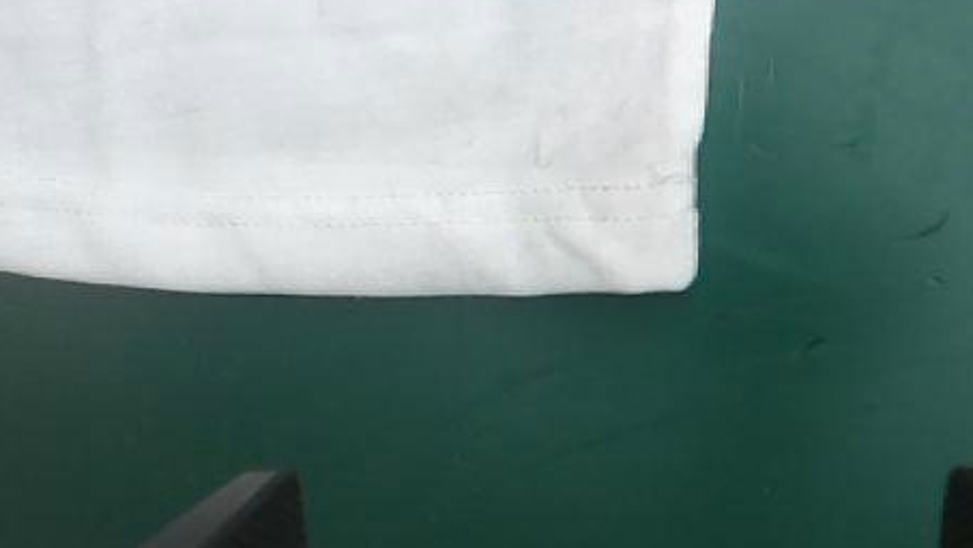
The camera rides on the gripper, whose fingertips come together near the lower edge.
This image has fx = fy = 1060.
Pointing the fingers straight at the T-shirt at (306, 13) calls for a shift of 2.4 in left and 1.8 in up.
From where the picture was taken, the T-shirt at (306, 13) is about 8.5 in away.
